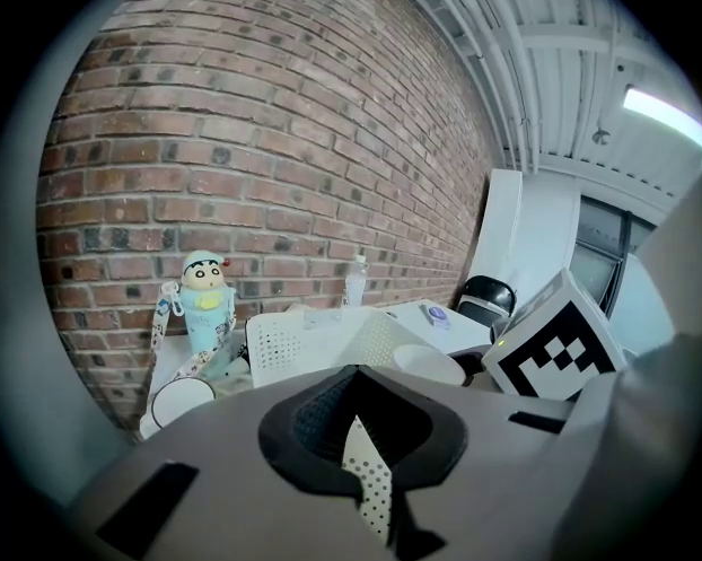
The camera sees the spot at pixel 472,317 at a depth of 1204 millimeters.
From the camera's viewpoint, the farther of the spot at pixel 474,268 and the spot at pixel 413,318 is the spot at pixel 474,268.
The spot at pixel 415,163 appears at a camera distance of 585 millimeters.
